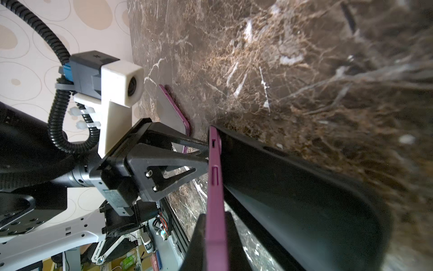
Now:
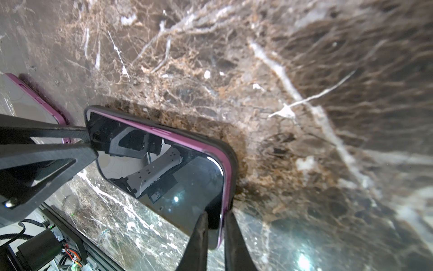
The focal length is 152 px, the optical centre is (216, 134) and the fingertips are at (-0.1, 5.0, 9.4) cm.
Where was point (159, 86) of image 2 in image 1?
[309, 130]
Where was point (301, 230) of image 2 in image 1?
out of view
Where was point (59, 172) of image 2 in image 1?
[183, 175]
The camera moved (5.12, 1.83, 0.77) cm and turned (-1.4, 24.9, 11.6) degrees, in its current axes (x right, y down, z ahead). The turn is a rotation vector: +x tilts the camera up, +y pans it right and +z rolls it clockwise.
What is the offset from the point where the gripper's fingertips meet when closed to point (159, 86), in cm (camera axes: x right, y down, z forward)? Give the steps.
Same point in image 1: (309, 130)
Lens distortion: small
Corrected for the turn = (309, 130) rotated by (1.4, -24.9, -11.6) degrees = (231, 117)
Parallax in x = 231 − 159 = 72 px
Pixels from centre = 231 − 216 = 15 px
Depth = (focal length × move right − pixels from centre × move ahead) / parallax = (152 × 5.12 − 15 × 0.77) / 72 = (778.24 − 11.55) / 72 = 766.69 / 72 = 10.6 cm
Right of the camera ≈ -4.0 cm
Down from the camera ≈ -3.1 cm
From the fingertips = (right, down, depth) − fingertips = (-4.0, -3.1, 10.6) − (-0.1, 5.0, 9.4) = (-3.9, -8.1, 1.2) cm
Would closing now pinch that exact spot? no
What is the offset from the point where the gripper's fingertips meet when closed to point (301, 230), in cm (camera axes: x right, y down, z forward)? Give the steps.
Same point in image 1: out of view, so can't triangulate
Depth by eye ≈ 8.6 cm
Right of the camera ≈ 4.8 cm
Down from the camera ≈ 5.2 cm
From the fingertips = (right, down, depth) − fingertips = (4.8, 5.2, 8.6) − (-0.1, 5.0, 9.4) = (4.9, 0.2, -0.8) cm
Would closing now pinch that exact spot? maybe
